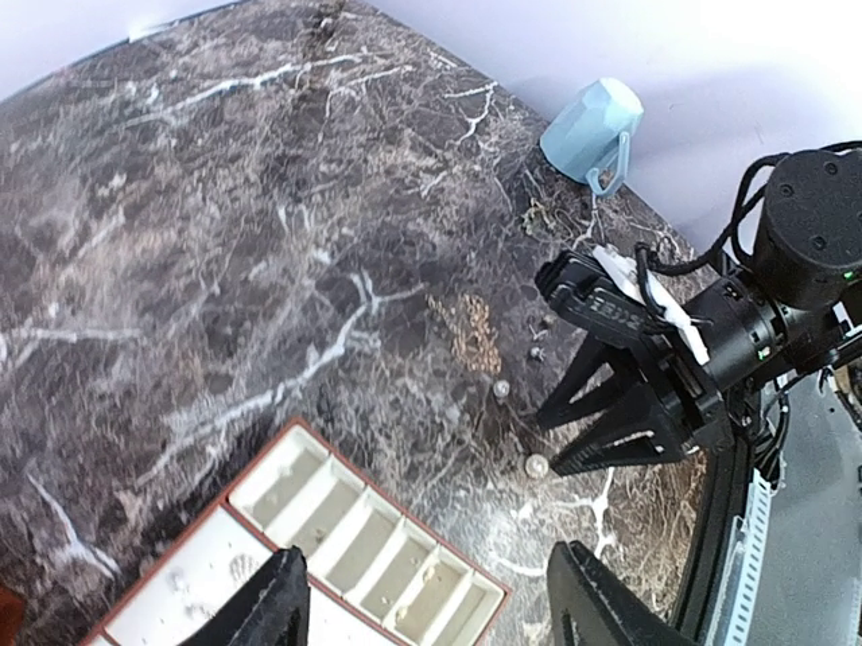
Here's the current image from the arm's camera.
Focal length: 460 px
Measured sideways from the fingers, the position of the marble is 10.6 cm left.
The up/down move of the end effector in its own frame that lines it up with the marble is 3.4 cm up.
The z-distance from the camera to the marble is 31.3 cm.
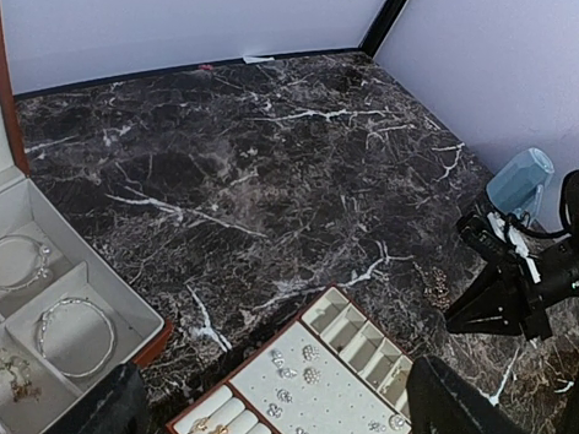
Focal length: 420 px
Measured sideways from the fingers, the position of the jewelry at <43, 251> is 19.7 cm left.
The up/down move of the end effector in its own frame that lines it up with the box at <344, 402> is 22.2 cm down.
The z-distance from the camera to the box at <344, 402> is 31.0 cm.
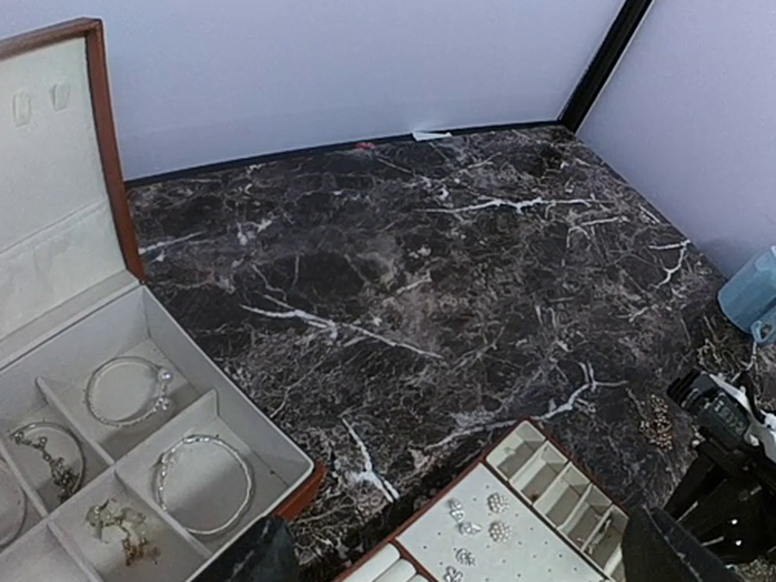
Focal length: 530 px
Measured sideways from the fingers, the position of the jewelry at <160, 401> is 19.7 cm left.
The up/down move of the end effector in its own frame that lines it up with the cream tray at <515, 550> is 21.3 cm down.
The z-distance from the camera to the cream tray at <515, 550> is 31.2 cm.
